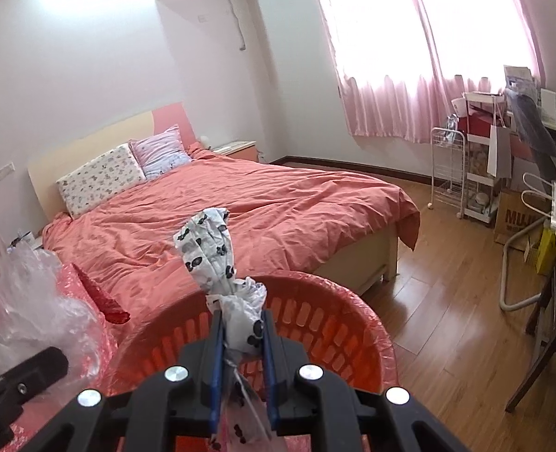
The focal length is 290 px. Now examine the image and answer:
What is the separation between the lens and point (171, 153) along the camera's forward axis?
2221 mm

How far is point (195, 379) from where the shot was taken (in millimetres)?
71

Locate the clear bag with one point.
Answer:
[27,304]

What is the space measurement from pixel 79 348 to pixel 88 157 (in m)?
2.368

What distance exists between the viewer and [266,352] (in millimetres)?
89

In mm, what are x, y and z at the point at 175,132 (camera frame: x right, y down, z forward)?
(-879, -837, 2310)

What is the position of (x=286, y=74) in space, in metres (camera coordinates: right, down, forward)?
(0.134, -1.606, 2.726)

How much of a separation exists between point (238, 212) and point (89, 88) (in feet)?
6.305

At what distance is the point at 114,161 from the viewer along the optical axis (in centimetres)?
194.2

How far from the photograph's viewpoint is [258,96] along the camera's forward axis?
2.939 metres

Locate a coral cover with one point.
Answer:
(245, 216)

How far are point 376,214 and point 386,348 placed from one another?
2.743ft

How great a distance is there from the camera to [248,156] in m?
2.563

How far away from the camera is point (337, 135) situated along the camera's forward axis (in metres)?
2.652

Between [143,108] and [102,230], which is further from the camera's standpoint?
[143,108]

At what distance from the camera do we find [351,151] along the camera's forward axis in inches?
103.23

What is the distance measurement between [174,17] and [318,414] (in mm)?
3100

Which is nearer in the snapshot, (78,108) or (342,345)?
(342,345)

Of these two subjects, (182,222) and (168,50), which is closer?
(182,222)
